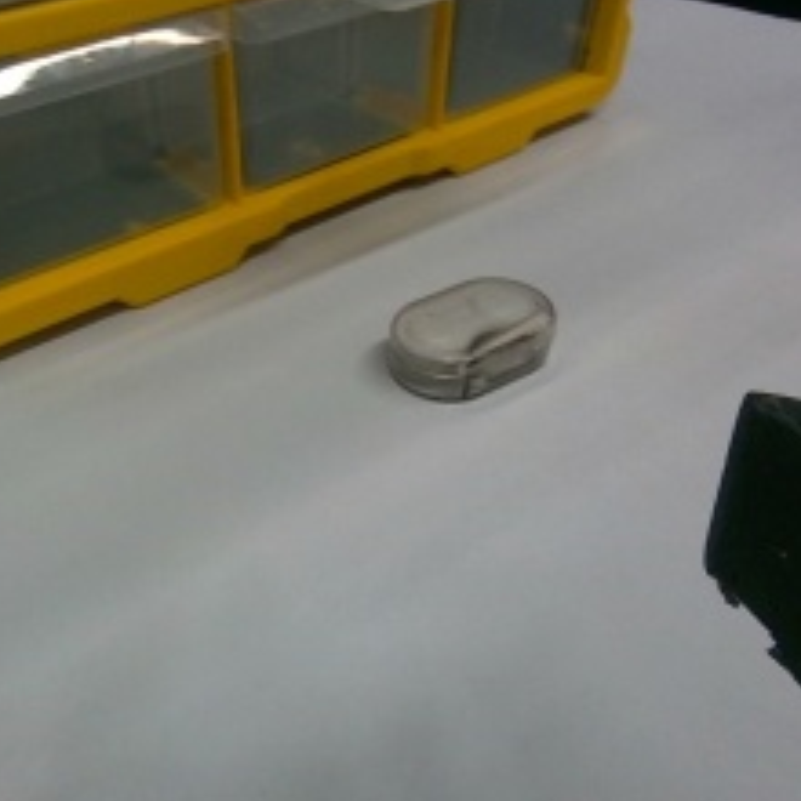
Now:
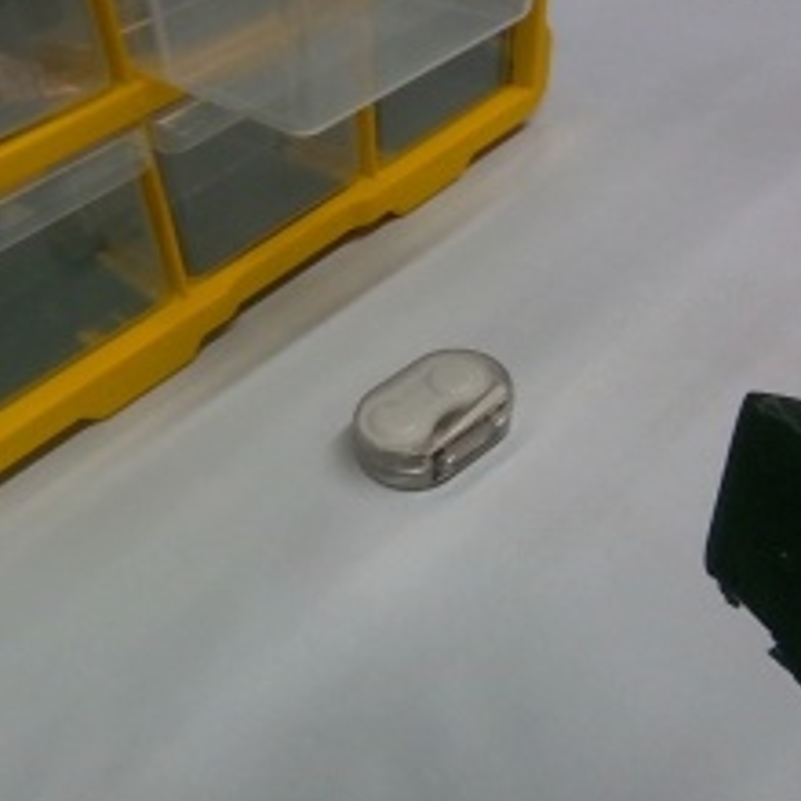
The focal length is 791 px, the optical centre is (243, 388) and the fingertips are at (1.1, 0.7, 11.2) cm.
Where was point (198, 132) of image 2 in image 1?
[278, 28]
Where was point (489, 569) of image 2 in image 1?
[511, 478]
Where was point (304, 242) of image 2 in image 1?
[361, 175]
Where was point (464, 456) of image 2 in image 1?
[498, 375]
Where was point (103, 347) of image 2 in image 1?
[149, 234]
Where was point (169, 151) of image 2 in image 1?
[246, 40]
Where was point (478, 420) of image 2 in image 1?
[518, 339]
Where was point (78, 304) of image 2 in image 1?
[127, 201]
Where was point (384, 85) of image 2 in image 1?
out of view
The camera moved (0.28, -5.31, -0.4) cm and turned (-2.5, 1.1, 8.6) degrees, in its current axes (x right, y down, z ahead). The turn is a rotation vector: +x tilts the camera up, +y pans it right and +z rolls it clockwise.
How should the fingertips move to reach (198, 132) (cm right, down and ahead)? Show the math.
Same point in image 1: (278, 28)
Lens distortion: small
Without the rotation = (278, 28) rotated by (2.5, -1.1, -8.6) degrees = (205, -14)
Parallax in y = -14 − 132 = -146 px
Pixels from centre = -14 − 388 = -402 px
Depth = (focal length × move down − pixels from centre × move ahead) / parallax = (791 × (-5.31) − (-402) × (-0.4)) / (-146) = (-4200.21 − 160.8) / (-146) = -4361.01 / (-146) = 29.9 cm
Right of the camera = (x − centre x) × depth / focal length = (198 − 243) × 29.9 / 791 = -1.7 cm
Down from the camera = (y − centre y) × depth / focal length = (132 − 388) × 29.9 / 791 = -9.7 cm
From the fingertips = (right, down, depth) − fingertips = (-1.7, -9.7, 29.9) − (1.1, 0.7, 11.2) = (-2.8, -10.4, 18.7) cm
If I closed now, would that point be between the fingertips? no
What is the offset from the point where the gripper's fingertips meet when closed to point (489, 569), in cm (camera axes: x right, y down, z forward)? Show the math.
Same point in image 1: (511, 478)
Lens distortion: small
Without the rotation = (511, 478) rotated by (2.5, -1.1, -8.6) degrees = (501, 403)
Parallax in y = 403 − 569 = -166 px
Pixels from centre = 403 − 388 = 15 px
Depth = (focal length × move down − pixels from centre × move ahead) / parallax = (791 × (-5.31) − 15 × (-0.4)) / (-166) = (-4200.21 − (-6)) / (-166) = -4194.21 / (-166) = 25.3 cm
Right of the camera = (x − centre x) × depth / focal length = (489 − 243) × 25.3 / 791 = 7.9 cm
Down from the camera = (y − centre y) × depth / focal length = (569 − 388) × 25.3 / 791 = 5.8 cm
From the fingertips = (right, down, depth) − fingertips = (7.9, 5.8, 25.3) − (1.1, 0.7, 11.2) = (6.8, 5.1, 14.1) cm
If I closed now, would that point be between the fingertips? no
